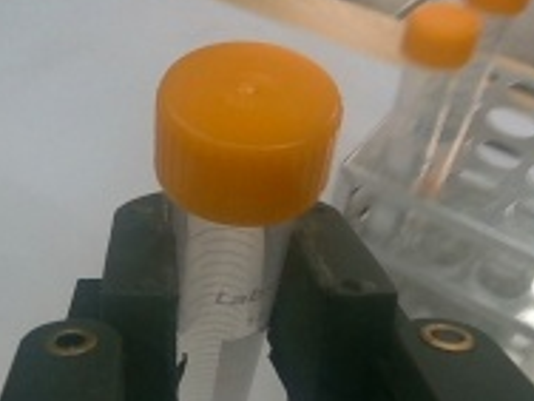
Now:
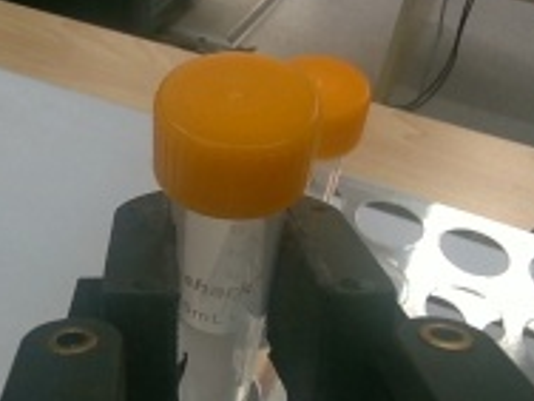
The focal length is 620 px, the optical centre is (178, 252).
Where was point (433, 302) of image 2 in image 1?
out of view
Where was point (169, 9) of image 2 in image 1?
out of view
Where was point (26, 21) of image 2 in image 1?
out of view
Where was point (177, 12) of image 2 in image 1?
hidden
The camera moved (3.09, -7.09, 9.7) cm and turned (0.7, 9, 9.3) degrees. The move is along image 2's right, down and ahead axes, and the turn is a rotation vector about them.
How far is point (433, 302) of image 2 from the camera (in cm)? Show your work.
In image 1: out of view, so can't triangulate
Depth by eye: about 15.4 cm
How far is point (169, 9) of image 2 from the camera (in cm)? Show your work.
In image 1: out of view, so can't triangulate
Depth by eye: about 167.1 cm
